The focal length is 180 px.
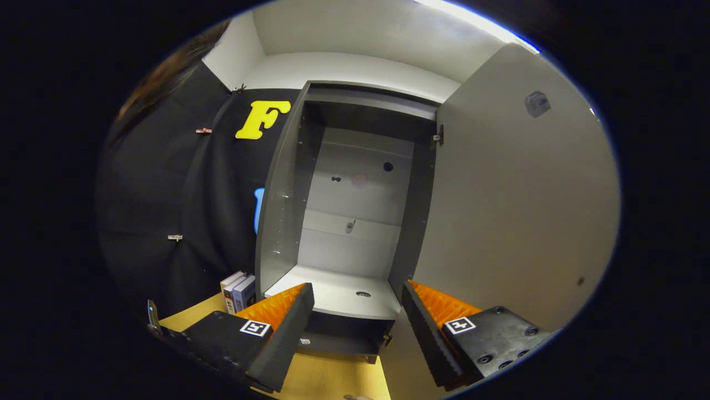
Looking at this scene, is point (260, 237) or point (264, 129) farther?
point (264, 129)

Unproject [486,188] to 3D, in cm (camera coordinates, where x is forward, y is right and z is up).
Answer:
(21.0, 19.1, 2.6)

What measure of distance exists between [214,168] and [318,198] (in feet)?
2.232

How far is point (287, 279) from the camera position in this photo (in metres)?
0.478

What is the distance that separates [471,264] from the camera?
209 millimetres

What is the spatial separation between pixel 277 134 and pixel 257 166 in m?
0.215

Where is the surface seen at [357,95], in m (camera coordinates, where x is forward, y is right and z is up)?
(0.384, 0.003, 0.324)

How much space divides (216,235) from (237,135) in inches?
25.44

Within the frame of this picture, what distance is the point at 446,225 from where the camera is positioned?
312mm

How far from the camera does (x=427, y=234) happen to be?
38.2 cm

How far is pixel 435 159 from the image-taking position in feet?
1.381

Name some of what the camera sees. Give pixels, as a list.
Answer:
- small grey knob (537, 104)
- door (516, 211)

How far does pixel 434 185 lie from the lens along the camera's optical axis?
398mm

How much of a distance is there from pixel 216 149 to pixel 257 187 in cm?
41.3

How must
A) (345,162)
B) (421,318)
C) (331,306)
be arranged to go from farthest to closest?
(345,162) → (331,306) → (421,318)

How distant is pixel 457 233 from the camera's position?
0.875 feet

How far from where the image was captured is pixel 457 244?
260 millimetres
